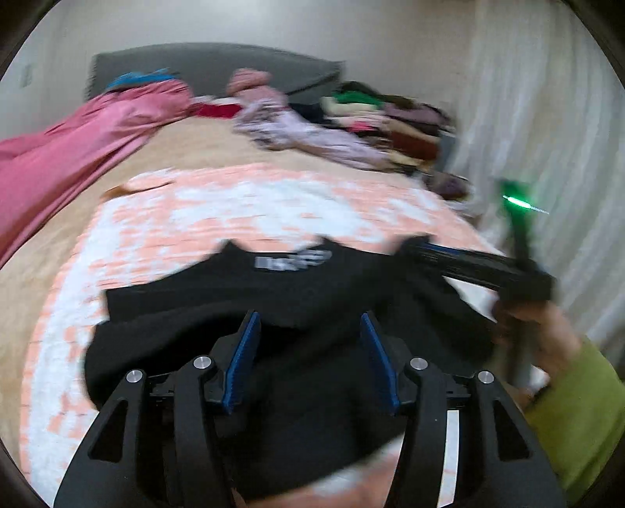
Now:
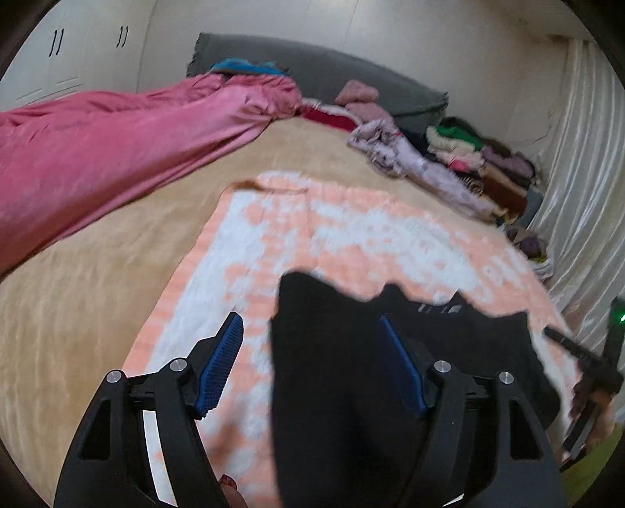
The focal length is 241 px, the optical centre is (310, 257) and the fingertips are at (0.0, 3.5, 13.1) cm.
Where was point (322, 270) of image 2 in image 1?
[168, 247]
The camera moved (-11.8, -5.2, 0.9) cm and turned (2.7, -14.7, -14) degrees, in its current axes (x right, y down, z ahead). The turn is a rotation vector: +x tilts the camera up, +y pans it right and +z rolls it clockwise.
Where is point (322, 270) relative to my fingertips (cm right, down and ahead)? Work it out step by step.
In image 1: (168, 247)
Lens distortion: too large to triangulate
Depth ≈ 30.3 cm
Right of the camera = (x − centre x) × depth ÷ focal length = (322 − 310) × 30.3 ÷ 241 = 1.5 cm
Down from the camera = (y − centre y) × depth ÷ focal length = (270 − 257) × 30.3 ÷ 241 = 1.6 cm
From the fingertips = (right, down, depth) − fingertips = (1.5, 1.6, 30.3) − (0.0, 3.5, 13.1) = (1.5, -1.9, 17.2) cm
Between the fingers? no
